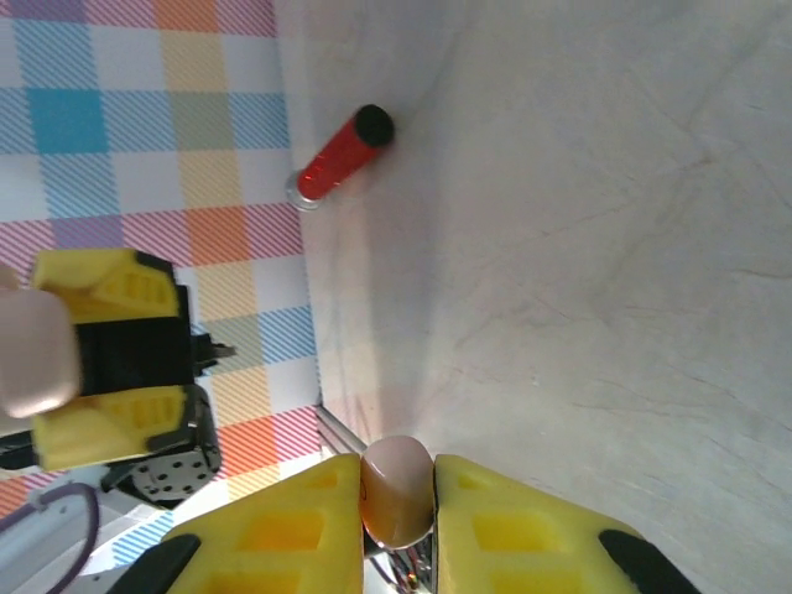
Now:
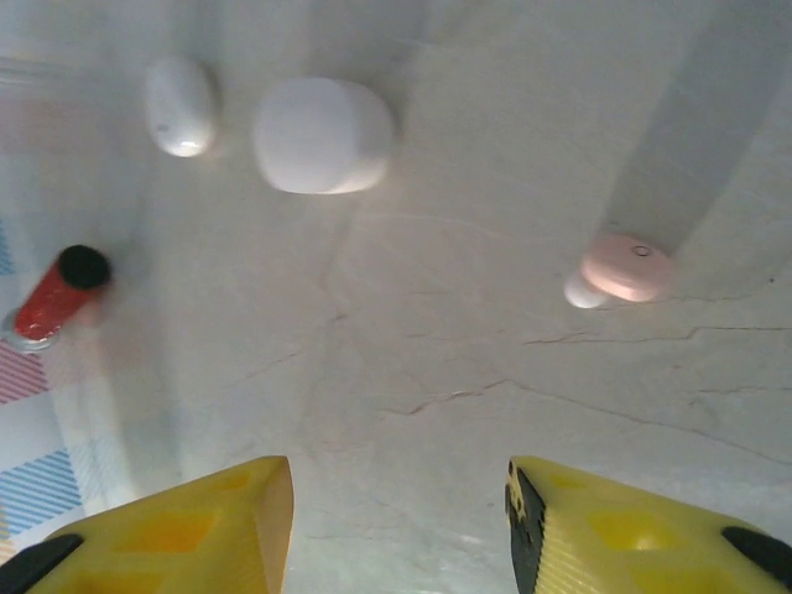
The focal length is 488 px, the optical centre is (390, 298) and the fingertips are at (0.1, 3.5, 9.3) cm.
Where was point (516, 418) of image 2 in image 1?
out of view
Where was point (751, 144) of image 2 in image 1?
out of view
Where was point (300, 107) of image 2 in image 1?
out of view
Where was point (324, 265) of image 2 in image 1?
[699, 99]
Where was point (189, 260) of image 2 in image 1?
[495, 114]
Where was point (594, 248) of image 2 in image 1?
out of view
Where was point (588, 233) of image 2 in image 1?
out of view
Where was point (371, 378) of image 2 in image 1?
[733, 233]
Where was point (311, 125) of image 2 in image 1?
out of view
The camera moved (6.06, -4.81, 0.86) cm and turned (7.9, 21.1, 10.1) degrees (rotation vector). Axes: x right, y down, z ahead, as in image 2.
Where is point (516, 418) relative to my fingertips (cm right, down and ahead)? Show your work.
In image 1: out of view, so can't triangulate
Depth ≈ 17.1 cm
Right of the camera = (x - centre x) · depth / focal length = (516 - 390) · 17.1 / 488 = 4.4 cm
Down from the camera = (y - centre y) · depth / focal length = (418 - 298) · 17.1 / 488 = 4.2 cm
Offset = (right, down, depth) - fingertips = (4.4, 4.2, 17.1) - (0.1, 3.5, 9.3) = (4.3, 0.7, 7.8) cm
Between the fingers? no
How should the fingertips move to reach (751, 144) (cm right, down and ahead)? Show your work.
In image 1: out of view, so can't triangulate
Depth ≈ 11.2 cm
Right of the camera = (x - centre x) · depth / focal length = (751 - 390) · 11.2 / 488 = 8.3 cm
Down from the camera = (y - centre y) · depth / focal length = (144 - 298) · 11.2 / 488 = -3.5 cm
Offset = (right, down, depth) - fingertips = (8.3, -3.5, 11.2) - (0.1, 3.5, 9.3) = (8.2, -7.0, 1.9) cm
Between the fingers? no
